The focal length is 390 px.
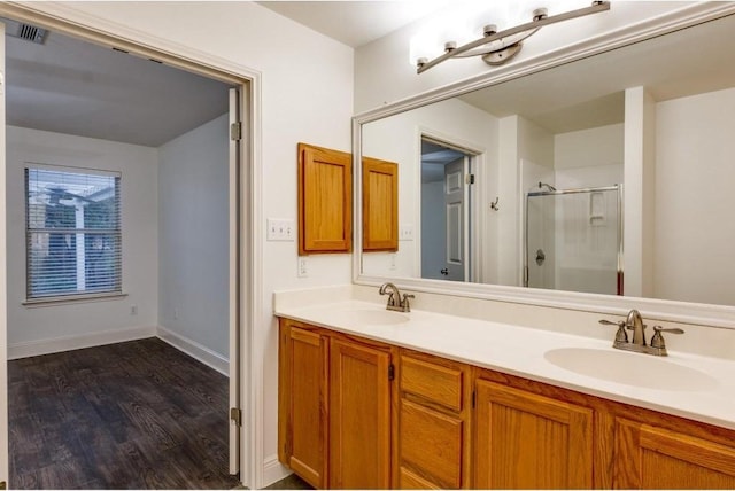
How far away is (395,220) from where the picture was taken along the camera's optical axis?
7.48 feet

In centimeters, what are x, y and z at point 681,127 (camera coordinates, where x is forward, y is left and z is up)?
(137, -112, 42)

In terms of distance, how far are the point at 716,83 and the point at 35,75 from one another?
12.6ft

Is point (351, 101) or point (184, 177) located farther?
point (184, 177)

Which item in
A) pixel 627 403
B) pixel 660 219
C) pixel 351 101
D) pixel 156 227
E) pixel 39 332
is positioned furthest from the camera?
pixel 156 227

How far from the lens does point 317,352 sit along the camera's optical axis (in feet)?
5.88

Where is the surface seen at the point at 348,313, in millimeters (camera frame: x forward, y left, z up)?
(2004, 99, -356)

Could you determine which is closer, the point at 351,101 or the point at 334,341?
the point at 334,341

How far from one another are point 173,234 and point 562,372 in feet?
14.6

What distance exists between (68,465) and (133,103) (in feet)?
8.87

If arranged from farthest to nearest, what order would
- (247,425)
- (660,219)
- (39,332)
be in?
(39,332) > (247,425) > (660,219)

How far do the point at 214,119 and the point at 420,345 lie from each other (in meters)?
3.29

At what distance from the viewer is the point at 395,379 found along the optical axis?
1483 millimetres

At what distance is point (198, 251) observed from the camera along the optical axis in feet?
13.1

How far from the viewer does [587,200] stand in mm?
1575

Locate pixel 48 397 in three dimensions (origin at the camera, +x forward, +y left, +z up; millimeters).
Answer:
(3020, 2499, -1193)

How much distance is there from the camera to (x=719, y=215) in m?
1.30

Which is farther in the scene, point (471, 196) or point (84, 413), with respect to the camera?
point (84, 413)

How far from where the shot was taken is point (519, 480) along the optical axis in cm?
115

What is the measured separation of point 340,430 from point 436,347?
67cm

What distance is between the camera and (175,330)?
4473 millimetres

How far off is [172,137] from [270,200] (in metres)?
3.11

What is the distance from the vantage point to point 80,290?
4.43 metres
